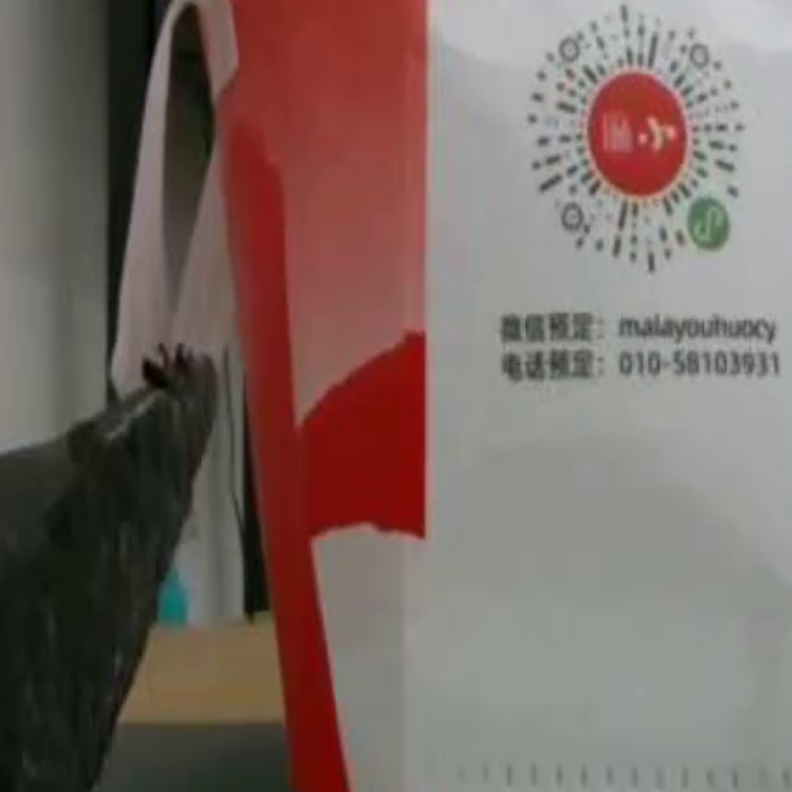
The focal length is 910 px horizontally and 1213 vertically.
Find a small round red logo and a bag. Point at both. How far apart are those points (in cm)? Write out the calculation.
Small round red logo: at (636, 114), depth ≈ 19.4 cm
Bag: at (716, 86), depth ≈ 19.6 cm
Offset across the image ≈ 1.8 cm
Depth offset = 19.6 − 19.4 = 0.2 cm
Straight-line distance = √(offset across the image² + depth offset²) = √(1.8² + 0.2²) = 1.8 cm
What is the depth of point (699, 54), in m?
0.197
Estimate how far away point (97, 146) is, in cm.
103.4
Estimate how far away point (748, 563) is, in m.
0.180
